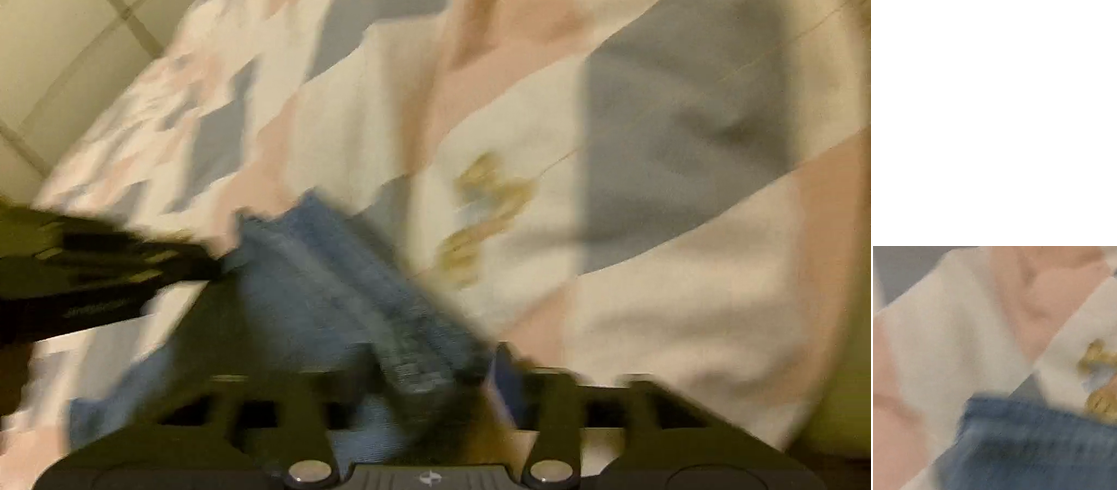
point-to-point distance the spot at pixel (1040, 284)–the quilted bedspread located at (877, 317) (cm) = 15
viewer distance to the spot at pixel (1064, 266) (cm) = 31
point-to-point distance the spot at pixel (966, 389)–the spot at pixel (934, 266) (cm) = 11
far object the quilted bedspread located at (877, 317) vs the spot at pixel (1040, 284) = spot at pixel (1040, 284)
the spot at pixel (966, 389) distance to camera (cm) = 25
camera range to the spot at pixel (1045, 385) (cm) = 27
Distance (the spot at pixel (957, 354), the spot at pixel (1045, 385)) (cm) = 8
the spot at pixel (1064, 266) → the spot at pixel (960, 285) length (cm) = 11
